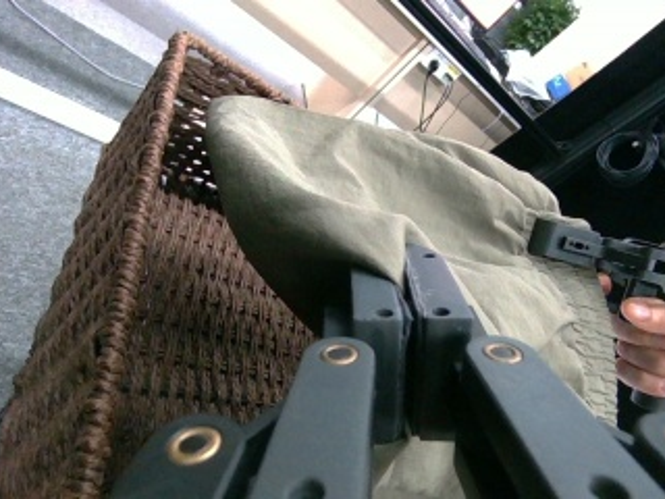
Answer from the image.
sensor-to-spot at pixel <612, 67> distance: 132.5 cm
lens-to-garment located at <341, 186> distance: 19.9 cm
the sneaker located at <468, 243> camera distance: can't see any sneaker
